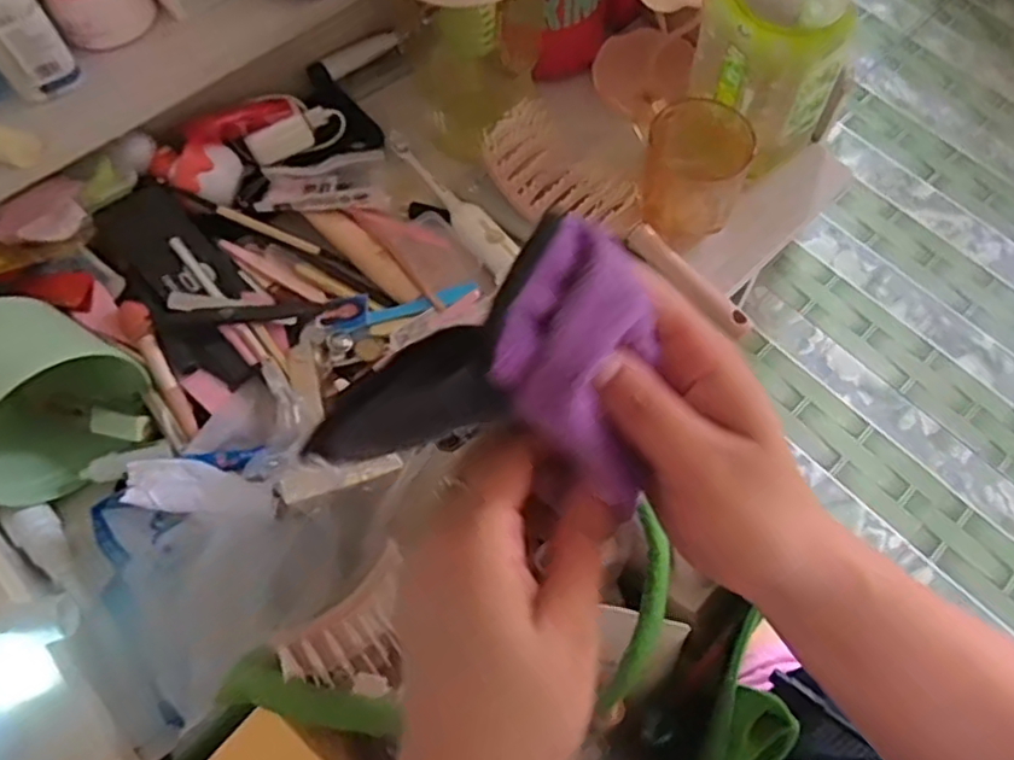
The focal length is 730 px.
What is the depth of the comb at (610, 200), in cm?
54.2
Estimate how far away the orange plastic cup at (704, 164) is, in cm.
53.9
